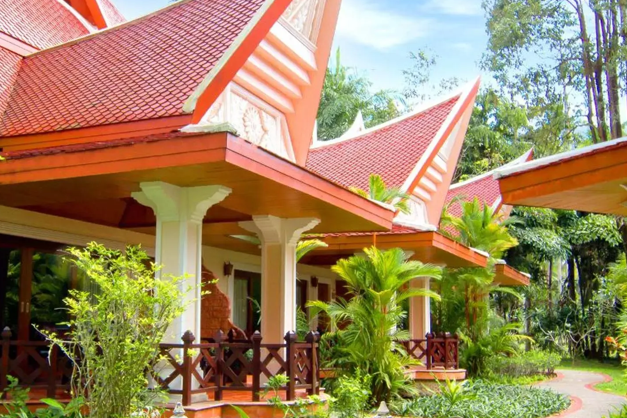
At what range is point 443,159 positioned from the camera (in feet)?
69.0

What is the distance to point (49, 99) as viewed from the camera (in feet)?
33.3

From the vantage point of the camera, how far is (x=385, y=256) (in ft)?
44.5

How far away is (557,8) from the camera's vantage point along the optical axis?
27131 millimetres

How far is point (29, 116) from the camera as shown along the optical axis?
978cm

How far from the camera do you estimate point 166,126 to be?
8.76 meters

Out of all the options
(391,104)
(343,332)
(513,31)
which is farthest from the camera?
(391,104)

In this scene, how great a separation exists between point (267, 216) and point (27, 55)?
4.60 m

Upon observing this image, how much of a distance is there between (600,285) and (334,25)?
23.2m

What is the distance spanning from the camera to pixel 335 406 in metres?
8.83

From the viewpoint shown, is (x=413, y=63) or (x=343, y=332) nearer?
(x=343, y=332)

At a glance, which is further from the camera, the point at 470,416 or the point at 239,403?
the point at 470,416

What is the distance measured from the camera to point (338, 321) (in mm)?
18896

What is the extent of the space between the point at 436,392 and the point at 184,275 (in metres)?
10.3

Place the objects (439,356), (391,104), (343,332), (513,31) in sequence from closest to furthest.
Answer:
(343,332)
(439,356)
(513,31)
(391,104)

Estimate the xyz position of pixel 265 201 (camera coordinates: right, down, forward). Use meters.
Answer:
(-0.65, -0.10, 10.43)

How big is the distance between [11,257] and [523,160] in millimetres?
21402

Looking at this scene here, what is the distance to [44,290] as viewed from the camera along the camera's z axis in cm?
1123

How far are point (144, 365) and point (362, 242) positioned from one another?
33.4ft

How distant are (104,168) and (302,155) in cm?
469

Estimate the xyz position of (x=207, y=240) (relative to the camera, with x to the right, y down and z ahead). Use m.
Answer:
(-2.20, 0.66, 16.07)

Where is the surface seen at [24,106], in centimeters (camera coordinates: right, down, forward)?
(-383, -136, 1011)
